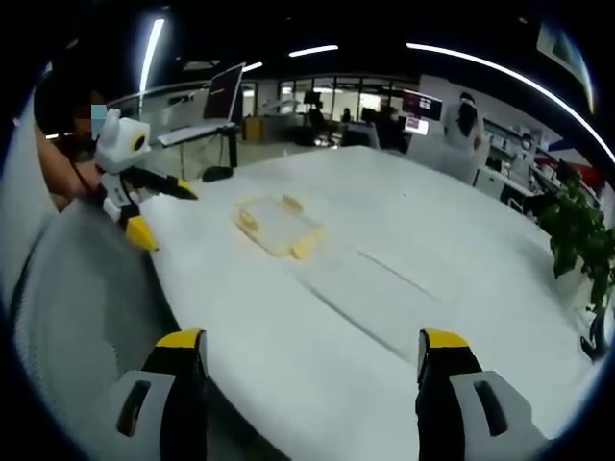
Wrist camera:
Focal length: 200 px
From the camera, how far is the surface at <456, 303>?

Around 229 mm.

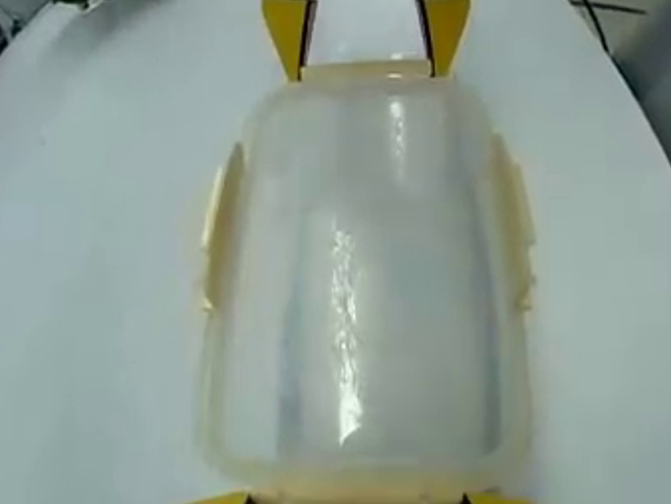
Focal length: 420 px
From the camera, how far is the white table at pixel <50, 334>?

Around 275 mm.

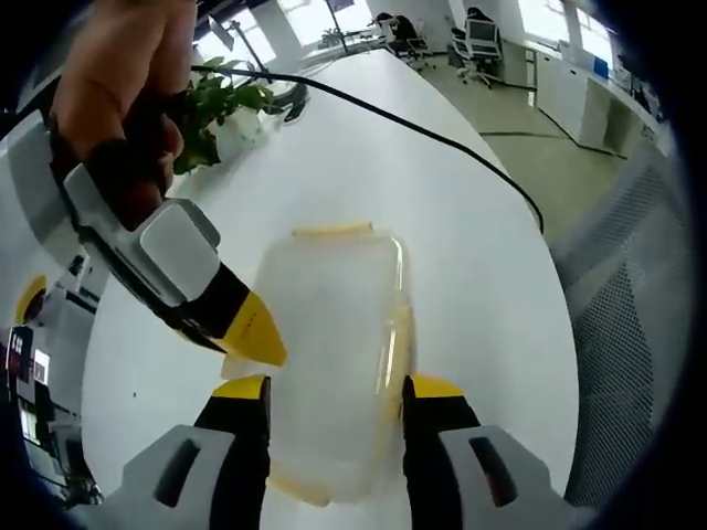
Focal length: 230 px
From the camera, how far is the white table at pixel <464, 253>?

Around 205 mm.

